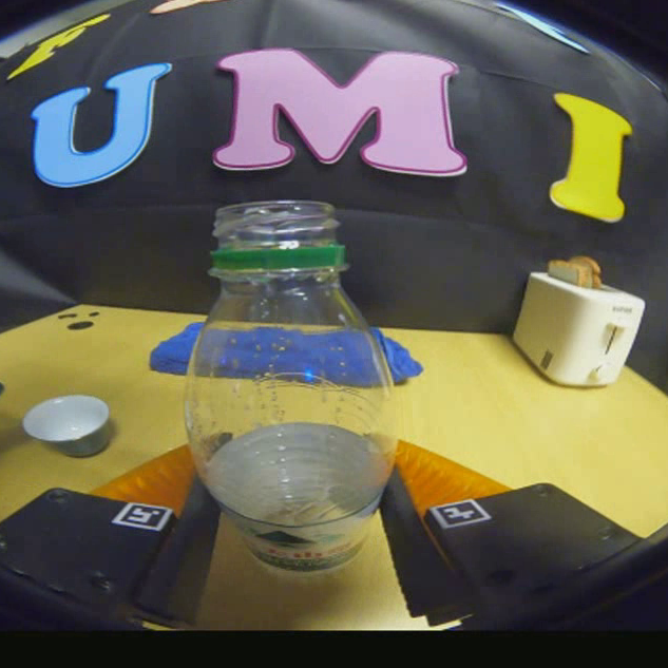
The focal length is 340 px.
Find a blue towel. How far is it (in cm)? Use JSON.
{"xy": [306, 354], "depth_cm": 8.3}
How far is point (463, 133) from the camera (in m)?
0.381
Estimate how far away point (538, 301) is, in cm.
40.9
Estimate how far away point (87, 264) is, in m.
0.562
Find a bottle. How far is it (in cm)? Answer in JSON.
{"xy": [291, 438], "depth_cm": 8.4}
